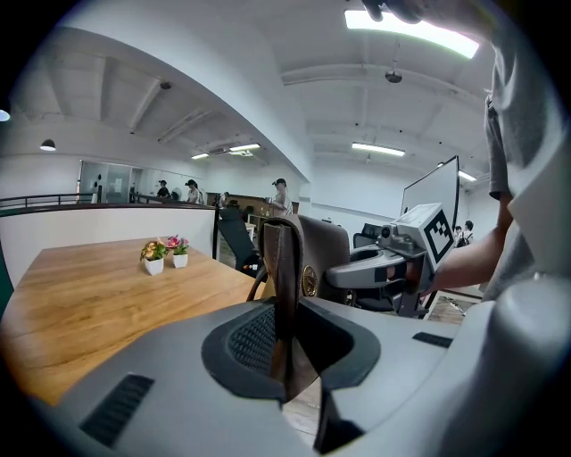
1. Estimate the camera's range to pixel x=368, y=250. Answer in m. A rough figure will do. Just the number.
0.20
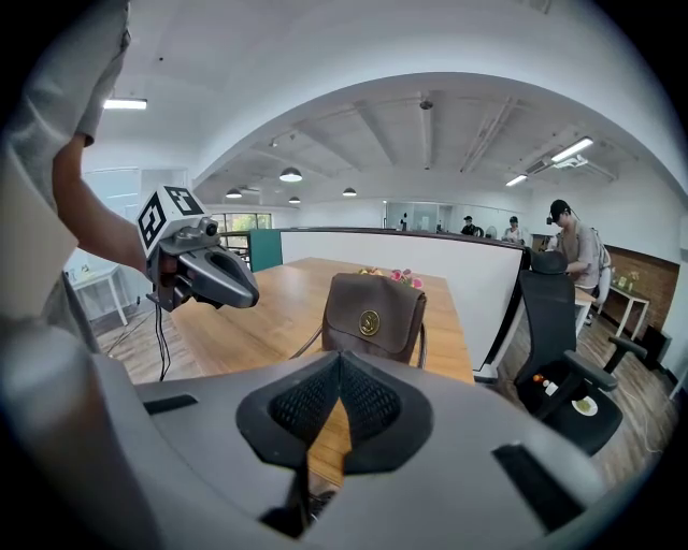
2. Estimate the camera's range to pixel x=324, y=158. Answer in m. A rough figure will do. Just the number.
4.63
